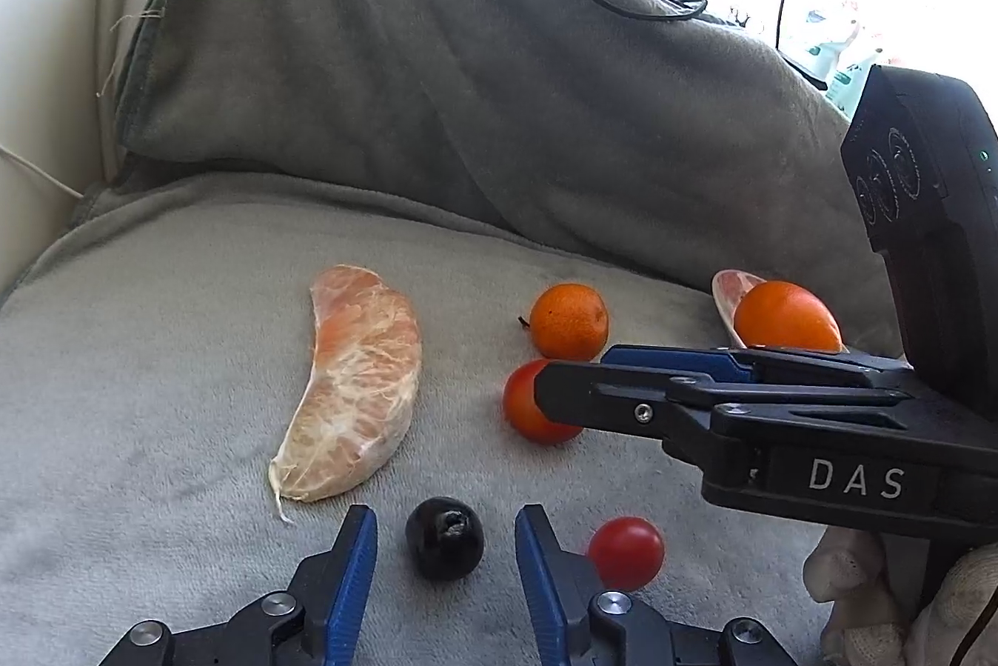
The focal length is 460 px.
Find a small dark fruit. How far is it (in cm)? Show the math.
Position in the image: (445, 534)
Edges: (438, 497), (451, 579)
Apparent size = √((451 - 438)² + (579 - 497)²) = 83 px
Real size ≈ 2.3 cm
Distance = focal length × real size / apparent size = 460 × 2.3 / 83 = 12.7 cm
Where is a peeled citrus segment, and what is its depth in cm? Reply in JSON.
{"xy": [354, 410], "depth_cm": 13.8}
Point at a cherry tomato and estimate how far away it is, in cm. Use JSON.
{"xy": [625, 550], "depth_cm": 12.4}
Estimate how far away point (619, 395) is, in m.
0.11
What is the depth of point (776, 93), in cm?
17.7
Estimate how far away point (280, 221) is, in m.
0.23
